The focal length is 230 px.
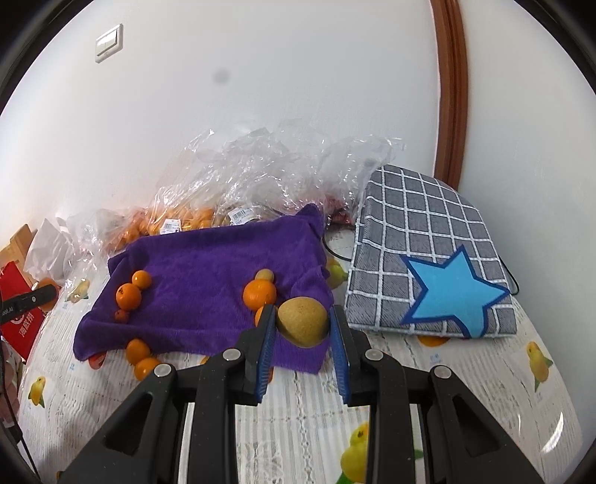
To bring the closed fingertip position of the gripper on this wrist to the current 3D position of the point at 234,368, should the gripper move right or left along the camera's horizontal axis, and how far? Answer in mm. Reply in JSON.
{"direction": "left", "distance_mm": 24}

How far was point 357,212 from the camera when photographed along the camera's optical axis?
0.346 m

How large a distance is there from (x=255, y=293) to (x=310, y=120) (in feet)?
1.242

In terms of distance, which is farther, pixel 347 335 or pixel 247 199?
pixel 247 199

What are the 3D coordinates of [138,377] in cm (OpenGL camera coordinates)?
(-17.9, -13.6, -17.6)

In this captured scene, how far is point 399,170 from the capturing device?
39.5cm

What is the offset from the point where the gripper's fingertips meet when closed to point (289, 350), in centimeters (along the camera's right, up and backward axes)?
(-1.2, -5.3, -6.8)

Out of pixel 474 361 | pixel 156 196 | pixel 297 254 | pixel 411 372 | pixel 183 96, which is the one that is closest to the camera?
pixel 411 372

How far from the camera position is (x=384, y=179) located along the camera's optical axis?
14.87 inches

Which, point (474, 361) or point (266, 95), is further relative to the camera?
point (266, 95)

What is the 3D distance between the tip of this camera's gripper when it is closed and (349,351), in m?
0.056

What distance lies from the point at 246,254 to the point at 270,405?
23.7 cm

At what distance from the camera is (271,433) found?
0.158 metres

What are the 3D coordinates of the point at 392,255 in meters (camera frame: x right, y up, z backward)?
(0.126, -0.003, -0.304)

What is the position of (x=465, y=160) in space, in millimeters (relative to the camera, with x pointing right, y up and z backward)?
(399, 227, -424)

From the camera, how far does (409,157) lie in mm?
494

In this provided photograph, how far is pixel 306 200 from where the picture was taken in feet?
1.265

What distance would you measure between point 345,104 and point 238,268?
40.0cm

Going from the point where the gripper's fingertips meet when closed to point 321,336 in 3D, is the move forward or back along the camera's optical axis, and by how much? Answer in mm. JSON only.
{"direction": "back", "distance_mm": 24}

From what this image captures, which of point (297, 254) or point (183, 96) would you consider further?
point (183, 96)

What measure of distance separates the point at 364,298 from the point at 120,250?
491mm

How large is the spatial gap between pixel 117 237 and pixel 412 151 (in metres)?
0.716

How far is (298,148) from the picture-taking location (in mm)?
318

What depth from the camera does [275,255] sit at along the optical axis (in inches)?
13.80

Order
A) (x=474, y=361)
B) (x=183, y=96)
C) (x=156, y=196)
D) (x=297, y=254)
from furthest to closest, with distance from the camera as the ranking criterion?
(x=156, y=196) → (x=183, y=96) → (x=297, y=254) → (x=474, y=361)

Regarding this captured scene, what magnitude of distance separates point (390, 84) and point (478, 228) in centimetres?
35.9

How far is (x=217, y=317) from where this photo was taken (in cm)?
26.2
